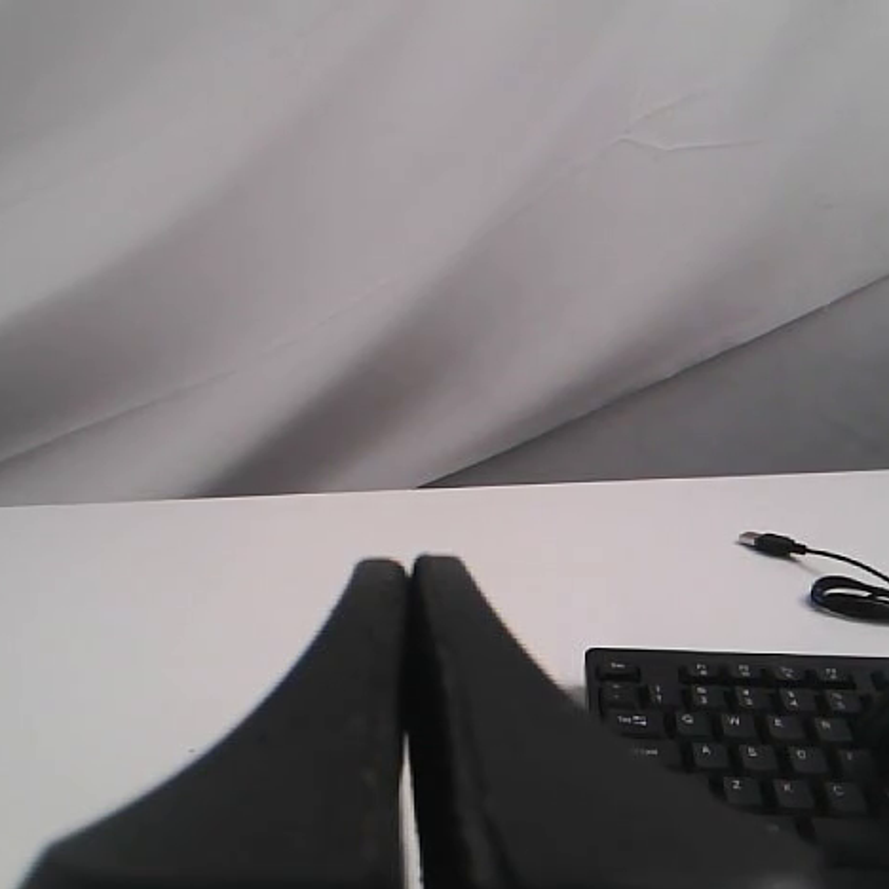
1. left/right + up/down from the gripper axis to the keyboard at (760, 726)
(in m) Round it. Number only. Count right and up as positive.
0.13, -0.15
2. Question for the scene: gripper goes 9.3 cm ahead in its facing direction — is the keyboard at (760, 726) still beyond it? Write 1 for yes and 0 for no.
1
